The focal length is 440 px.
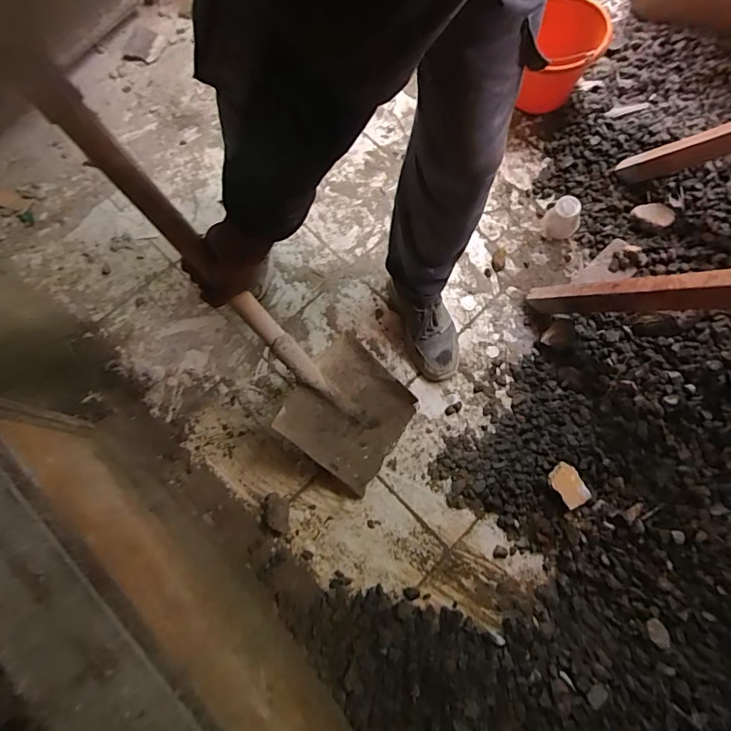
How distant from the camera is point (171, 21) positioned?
119.6cm

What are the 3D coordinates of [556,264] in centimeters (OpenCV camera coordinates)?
(45.3, -23.9, 105.3)

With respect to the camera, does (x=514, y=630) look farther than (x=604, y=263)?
No

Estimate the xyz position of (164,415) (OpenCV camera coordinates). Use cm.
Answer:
(-42.6, 10.6, 93.8)

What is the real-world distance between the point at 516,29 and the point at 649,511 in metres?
0.806

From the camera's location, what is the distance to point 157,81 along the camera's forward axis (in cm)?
115.2

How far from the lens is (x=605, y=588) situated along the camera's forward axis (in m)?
0.830

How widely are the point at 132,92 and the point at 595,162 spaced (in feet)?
3.870

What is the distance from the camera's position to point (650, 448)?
2.802ft

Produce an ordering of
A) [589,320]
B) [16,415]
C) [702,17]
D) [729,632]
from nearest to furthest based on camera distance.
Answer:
1. [16,415]
2. [729,632]
3. [589,320]
4. [702,17]

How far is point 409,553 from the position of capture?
88.2cm

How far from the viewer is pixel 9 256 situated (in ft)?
3.277

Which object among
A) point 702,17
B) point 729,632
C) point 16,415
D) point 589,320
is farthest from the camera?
point 702,17

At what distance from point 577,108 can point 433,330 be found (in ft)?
2.431

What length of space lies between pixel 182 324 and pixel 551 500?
0.865 meters

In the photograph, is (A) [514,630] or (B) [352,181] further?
(B) [352,181]

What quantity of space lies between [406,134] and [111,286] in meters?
0.809

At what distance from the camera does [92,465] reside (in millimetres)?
702

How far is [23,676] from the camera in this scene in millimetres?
437

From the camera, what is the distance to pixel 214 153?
1116 millimetres

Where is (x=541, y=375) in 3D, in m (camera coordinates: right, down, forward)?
(0.384, 0.021, 0.970)

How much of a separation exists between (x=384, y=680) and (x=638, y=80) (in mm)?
1483
